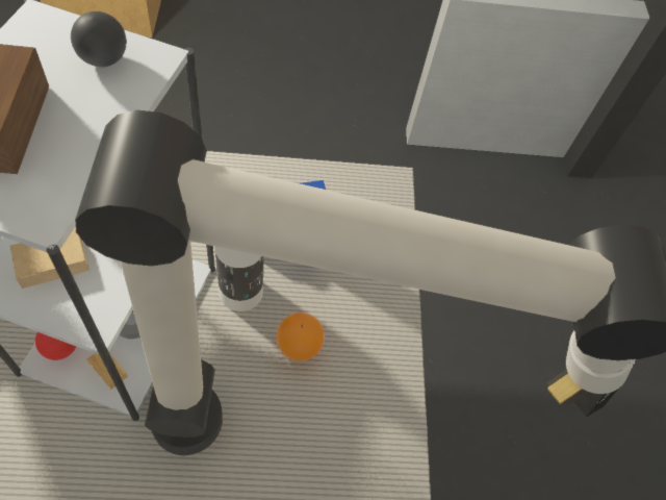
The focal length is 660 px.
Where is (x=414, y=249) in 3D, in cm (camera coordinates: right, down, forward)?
(6.4, 0.0, 52.1)

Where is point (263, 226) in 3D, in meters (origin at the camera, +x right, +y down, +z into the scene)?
(-0.053, -0.018, 0.505)

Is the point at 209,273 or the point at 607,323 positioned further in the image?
the point at 209,273

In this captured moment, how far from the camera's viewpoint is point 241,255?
98.2cm

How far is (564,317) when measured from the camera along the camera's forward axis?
563 mm

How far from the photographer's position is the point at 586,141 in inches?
85.22

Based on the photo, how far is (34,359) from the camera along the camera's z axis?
3.435 ft

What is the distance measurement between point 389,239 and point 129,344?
2.266ft

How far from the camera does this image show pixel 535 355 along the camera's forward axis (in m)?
1.93

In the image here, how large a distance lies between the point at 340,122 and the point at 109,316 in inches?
63.26

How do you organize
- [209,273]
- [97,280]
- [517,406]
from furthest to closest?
1. [517,406]
2. [209,273]
3. [97,280]

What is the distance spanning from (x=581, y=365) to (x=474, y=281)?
9.23 inches

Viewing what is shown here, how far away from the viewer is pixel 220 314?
1.13 m

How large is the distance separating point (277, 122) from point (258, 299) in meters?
1.27

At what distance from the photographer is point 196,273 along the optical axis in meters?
1.16

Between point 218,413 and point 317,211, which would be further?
point 218,413

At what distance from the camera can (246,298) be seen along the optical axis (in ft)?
3.61
